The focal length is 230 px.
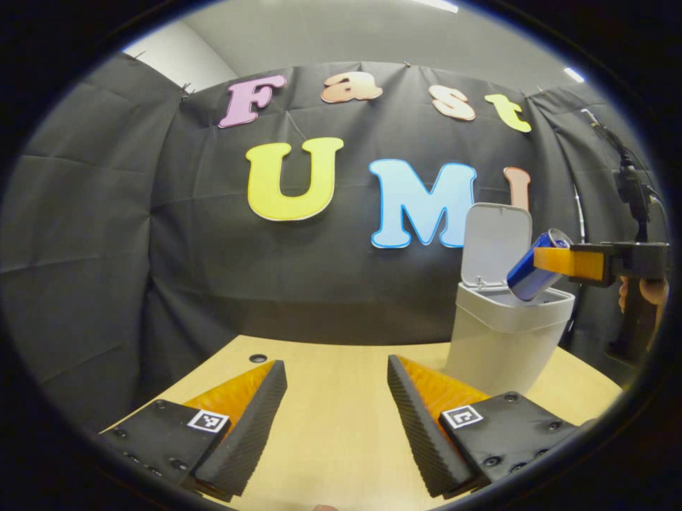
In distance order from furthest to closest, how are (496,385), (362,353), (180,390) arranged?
(362,353) > (180,390) > (496,385)

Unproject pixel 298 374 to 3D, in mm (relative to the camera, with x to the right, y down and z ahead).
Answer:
(-114, 371, 538)

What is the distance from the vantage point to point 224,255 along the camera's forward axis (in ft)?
2.42

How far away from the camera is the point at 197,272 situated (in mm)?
745

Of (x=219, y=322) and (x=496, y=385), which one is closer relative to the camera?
(x=496, y=385)

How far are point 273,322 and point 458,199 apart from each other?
824mm

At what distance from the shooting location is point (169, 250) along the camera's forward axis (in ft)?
2.44

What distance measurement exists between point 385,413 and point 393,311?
410 millimetres

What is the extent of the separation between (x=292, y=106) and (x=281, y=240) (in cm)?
63.0

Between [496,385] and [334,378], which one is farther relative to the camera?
[334,378]

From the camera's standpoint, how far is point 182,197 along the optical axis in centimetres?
73.3

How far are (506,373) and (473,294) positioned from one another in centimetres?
19.2

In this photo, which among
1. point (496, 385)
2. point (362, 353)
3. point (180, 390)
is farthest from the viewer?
point (362, 353)

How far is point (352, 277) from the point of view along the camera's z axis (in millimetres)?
732

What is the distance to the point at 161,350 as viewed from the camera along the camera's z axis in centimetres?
74.7

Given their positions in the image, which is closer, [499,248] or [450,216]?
[499,248]

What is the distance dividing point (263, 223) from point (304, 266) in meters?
0.22

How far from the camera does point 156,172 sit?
2.415 feet

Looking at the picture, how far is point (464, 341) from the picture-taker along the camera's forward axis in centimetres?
39.8

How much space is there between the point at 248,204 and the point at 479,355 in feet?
2.68

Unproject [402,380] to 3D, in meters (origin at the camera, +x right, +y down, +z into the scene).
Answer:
(0.034, 0.076, 0.103)

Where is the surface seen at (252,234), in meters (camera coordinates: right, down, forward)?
(-0.300, -0.083, 0.730)

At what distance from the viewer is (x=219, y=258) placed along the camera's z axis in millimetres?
739
